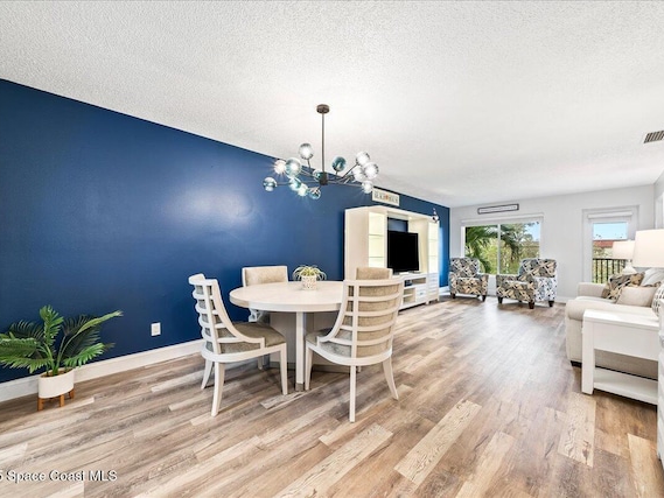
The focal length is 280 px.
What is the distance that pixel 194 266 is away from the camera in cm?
303

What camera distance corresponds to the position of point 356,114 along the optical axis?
102 inches

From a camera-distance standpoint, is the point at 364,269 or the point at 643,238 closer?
the point at 643,238

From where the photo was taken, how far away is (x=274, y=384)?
232 cm

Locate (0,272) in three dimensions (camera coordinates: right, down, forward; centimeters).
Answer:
(-242, 17, 207)

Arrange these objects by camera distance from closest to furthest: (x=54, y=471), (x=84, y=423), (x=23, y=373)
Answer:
1. (x=54, y=471)
2. (x=84, y=423)
3. (x=23, y=373)

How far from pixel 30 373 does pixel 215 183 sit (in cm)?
221

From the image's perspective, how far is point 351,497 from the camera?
1.26 m

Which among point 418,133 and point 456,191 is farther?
point 456,191

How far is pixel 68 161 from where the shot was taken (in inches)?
92.1

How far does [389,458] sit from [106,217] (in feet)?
9.44

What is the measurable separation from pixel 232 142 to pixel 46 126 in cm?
154

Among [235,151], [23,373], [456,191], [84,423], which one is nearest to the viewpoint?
[84,423]

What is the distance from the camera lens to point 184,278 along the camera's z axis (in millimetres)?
2976

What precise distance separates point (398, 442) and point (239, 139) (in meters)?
3.14

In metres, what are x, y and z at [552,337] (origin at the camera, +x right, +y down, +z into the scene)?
(2.78, 1.12, 3.55)

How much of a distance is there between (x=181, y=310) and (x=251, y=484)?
2041 millimetres

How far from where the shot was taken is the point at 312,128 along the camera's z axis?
113 inches

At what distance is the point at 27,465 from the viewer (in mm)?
1461

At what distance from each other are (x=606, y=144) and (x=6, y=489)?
217 inches

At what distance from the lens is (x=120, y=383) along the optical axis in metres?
2.33

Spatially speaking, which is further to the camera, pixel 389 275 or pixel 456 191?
pixel 456 191

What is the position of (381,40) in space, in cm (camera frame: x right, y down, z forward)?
(29, -122, 165)
